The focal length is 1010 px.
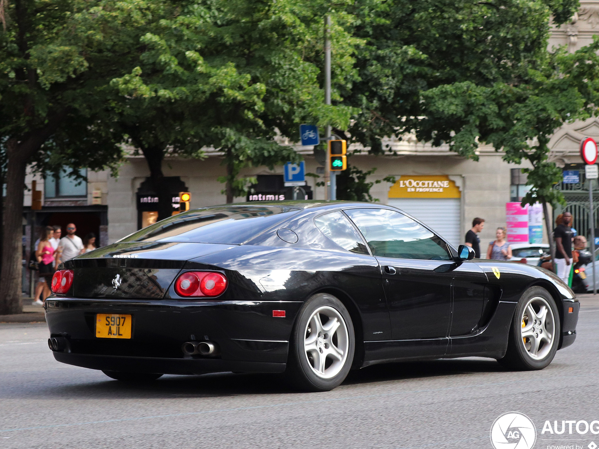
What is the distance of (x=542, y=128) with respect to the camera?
21.4 meters

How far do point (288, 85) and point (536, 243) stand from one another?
14177mm

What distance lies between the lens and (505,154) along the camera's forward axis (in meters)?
21.4

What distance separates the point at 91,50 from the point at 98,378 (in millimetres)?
10516

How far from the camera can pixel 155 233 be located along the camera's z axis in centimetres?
706

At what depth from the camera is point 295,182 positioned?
21.1 m

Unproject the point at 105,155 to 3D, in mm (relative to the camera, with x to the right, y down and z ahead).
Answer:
(-4363, -1566, 22651)

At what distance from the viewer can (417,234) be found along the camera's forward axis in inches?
303

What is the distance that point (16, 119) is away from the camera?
18.8m

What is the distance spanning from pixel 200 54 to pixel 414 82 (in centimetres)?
640

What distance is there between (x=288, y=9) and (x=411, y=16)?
6090 mm

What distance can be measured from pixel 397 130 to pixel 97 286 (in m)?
17.9

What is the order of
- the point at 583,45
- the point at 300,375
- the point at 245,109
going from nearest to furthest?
the point at 300,375 < the point at 245,109 < the point at 583,45

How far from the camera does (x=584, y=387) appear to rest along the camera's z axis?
7075 millimetres

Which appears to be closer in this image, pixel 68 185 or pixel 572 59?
pixel 572 59

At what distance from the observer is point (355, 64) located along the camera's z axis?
22466 mm

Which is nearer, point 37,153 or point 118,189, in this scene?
point 37,153

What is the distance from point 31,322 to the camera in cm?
1778

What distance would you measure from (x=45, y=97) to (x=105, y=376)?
1068 centimetres

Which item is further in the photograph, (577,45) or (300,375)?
(577,45)

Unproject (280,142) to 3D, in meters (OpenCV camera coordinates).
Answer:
(-0.47, -2.01, 24.65)

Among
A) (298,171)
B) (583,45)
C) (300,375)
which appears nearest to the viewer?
(300,375)

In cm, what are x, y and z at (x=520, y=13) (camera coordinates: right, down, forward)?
(478, -456, 2171)
